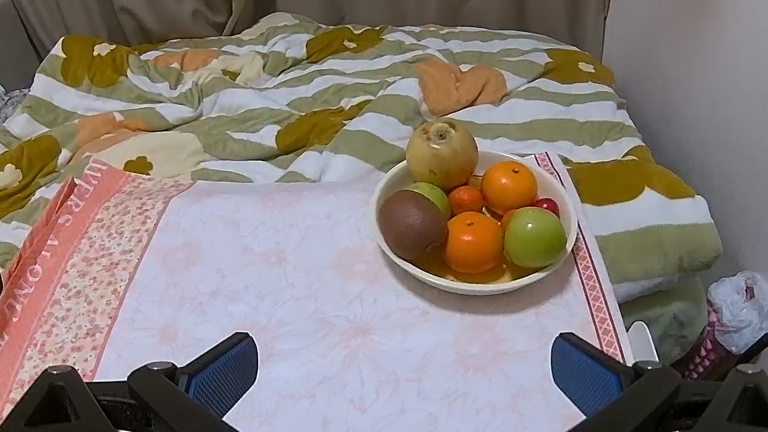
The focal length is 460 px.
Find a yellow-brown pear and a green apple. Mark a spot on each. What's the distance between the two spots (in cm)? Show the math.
Yellow-brown pear: pixel (442, 154), depth ≈ 43.2 cm
Green apple: pixel (535, 239), depth ≈ 36.7 cm
Offset across the image ≈ 10.5 cm
Depth offset = 43.2 - 36.7 = 6.5 cm
Distance = √(offset across the image² + depth offset²) = √(10.5² + 6.5²) = 12.3 cm
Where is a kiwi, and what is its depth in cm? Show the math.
Position in the image: (411, 225)
Edge pixels: (388, 197), (430, 248)
Size in pixels = √((430 - 388)² + (248 - 197)²) = 66 px
Actual size ≈ 5.9 cm
Depth = focal length · actual size / size in pixels = 460 · 5.9 / 66 = 41.1 cm
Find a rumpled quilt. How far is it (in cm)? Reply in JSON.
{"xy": [246, 95], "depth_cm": 99.6}
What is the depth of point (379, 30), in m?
1.31
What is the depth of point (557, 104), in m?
0.97
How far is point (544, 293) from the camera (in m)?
0.40
